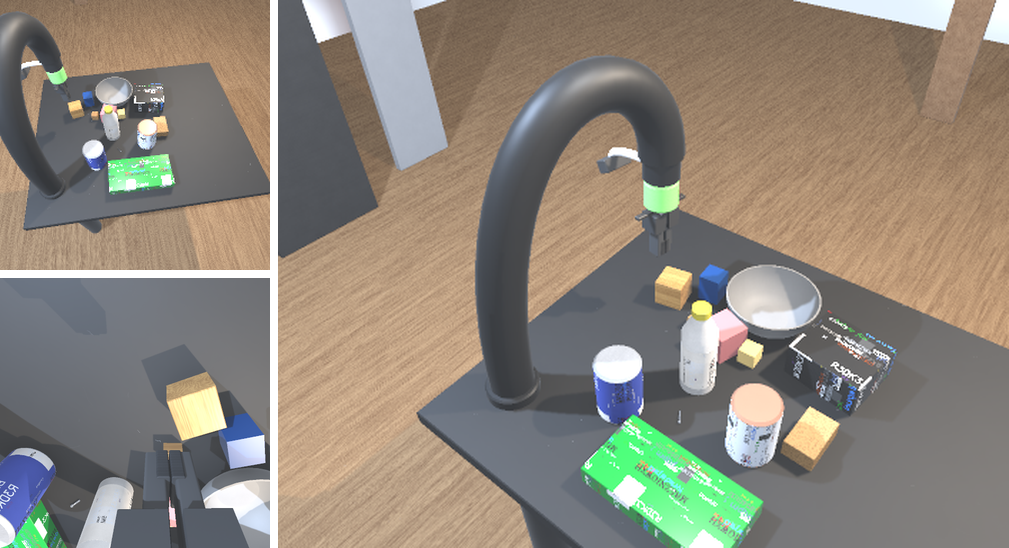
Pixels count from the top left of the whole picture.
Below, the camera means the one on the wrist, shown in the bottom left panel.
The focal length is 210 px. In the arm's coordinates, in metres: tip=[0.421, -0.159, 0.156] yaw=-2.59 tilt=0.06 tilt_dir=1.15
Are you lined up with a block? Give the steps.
Block: at (242, 442)
Going straight down, the gripper lands at: (166, 394)
Gap right in the image ≈ 0.086 m
Gap up in the image ≈ -0.034 m
Image right, in the arm's axes = (cos(yaw), sin(yaw)) = (cos(-2.59), sin(-2.59)) = (-0.852, -0.524)
Image up, in the arm's axes = (-sin(yaw), cos(yaw)) = (0.524, -0.852)
Move = gap right × image right + gap up × image up = 0.086 × (-0.852, -0.524) + (-0.034) × (0.524, -0.852) = (-0.091, -0.016) m
New position = tip + move = (0.421, -0.159) + (-0.091, -0.016) = (0.330, -0.175) m
Length of the move = √((-0.091)² + (-0.016)²) = 0.092 m
Lined up (within 0.02 m)? 0.092 ≥ 0.02, so no
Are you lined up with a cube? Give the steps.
Cube: at (195, 406)
Going straight down, the gripper lands at: (166, 394)
Gap right in the image ≈ 0.030 m
Gap up in the image ≈ 0.009 m, ignoring height (the point only appears below the landing spot because of the viewpoint)
Image right, in the arm's axes = (cos(yaw), sin(yaw)) = (cos(-2.59), sin(-2.59)) = (-0.852, -0.524)
Image up, in the arm's axes = (-sin(yaw), cos(yaw)) = (0.524, -0.852)
Move = gap right × image right + gap up × image up = 0.030 × (-0.852, -0.524) + 0.009 × (0.524, -0.852) = (-0.021, -0.023) m
New position = tip + move = (0.421, -0.159) + (-0.021, -0.023) = (0.400, -0.182) m
Length of the move = √((-0.021)² + (-0.023)²) = 0.031 m
Lined up (within 0.02 m)? 0.031 ≥ 0.02, so no
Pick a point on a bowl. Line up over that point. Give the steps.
Bowl: at (263, 506)
Going straight down, the gripper lands at: (166, 394)
Gap right in the image ≈ 0.164 m
Gap up in the image ≈ -0.190 m
Image right, in the arm's axes = (cos(yaw), sin(yaw)) = (cos(-2.59), sin(-2.59)) = (-0.852, -0.524)
Image up, in the arm's axes = (-sin(yaw), cos(yaw)) = (0.524, -0.852)
Move = gap right × image right + gap up × image up = 0.164 × (-0.852, -0.524) + (-0.190) × (0.524, -0.852) = (-0.239, 0.076) m
New position = tip + move = (0.421, -0.159) + (-0.239, 0.076) = (0.182, -0.083) m
Length of the move = √((-0.239)² + 0.076²) = 0.251 m
Lined up before the move (within 0.02 m)? 0.251 ≥ 0.02, so no
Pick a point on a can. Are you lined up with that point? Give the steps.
Can: at (12, 495)
Going straight down, the gripper lands at: (166, 394)
Gap right in the image ≈ -0.180 m
Gap up in the image ≈ -0.098 m
Image right, in the arm's axes = (cos(yaw), sin(yaw)) = (cos(-2.59), sin(-2.59)) = (-0.852, -0.524)
Image up, in the arm's axes = (-sin(yaw), cos(yaw)) = (0.524, -0.852)
Move = gap right × image right + gap up × image up = -0.180 × (-0.852, -0.524) + (-0.098) × (0.524, -0.852) = (0.102, 0.178) m
New position = tip + move = (0.421, -0.159) + (0.102, 0.178) = (0.523, 0.019) m
Length of the move = √(0.102² + 0.178²) = 0.205 m
Lined up (within 0.02 m)? 0.205 ≥ 0.02, so no
